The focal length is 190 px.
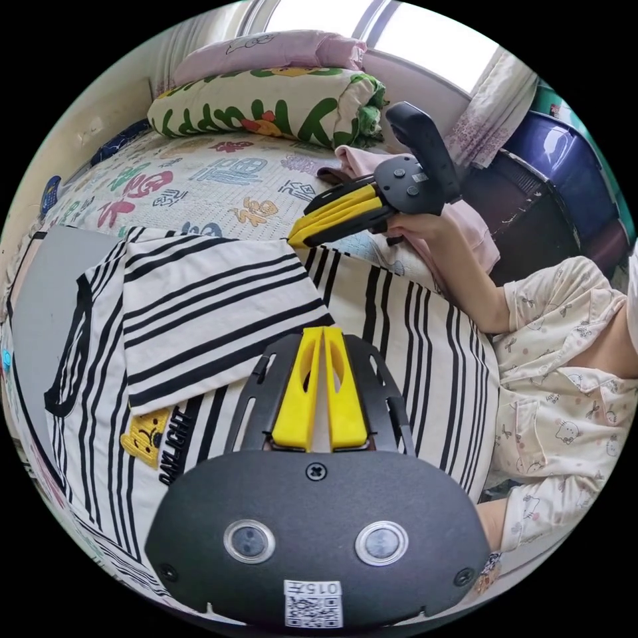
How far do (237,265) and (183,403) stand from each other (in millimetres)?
207

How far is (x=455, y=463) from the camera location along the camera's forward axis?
0.224 meters

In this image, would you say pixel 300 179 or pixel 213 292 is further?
pixel 300 179

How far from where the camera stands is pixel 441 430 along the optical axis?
0.240 meters

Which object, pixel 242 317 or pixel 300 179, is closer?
pixel 242 317

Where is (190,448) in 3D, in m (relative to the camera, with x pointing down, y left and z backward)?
(0.149, 0.159, -0.163)

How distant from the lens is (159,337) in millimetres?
197

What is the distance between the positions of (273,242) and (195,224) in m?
0.186

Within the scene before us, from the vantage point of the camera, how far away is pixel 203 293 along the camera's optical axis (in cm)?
23.2

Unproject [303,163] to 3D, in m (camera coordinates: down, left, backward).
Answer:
(-0.524, 0.058, -0.468)

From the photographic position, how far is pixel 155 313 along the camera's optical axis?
20.5cm

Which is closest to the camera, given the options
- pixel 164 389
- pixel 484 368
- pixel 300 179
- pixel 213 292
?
pixel 164 389

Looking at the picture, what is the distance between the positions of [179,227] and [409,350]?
493mm

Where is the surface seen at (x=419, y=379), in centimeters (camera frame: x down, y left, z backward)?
(8.4, -15.6, -26.5)

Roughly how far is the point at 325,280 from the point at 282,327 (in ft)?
0.346

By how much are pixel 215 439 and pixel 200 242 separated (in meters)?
0.300

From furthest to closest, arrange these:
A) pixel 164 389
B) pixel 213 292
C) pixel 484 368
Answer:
pixel 484 368 > pixel 213 292 > pixel 164 389

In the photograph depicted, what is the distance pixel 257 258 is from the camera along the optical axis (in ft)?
0.891

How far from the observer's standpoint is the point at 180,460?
5.98 inches

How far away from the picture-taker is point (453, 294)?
365 millimetres

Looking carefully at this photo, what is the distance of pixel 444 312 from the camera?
0.334m

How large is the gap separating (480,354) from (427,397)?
20.7 centimetres

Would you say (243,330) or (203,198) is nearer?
(243,330)
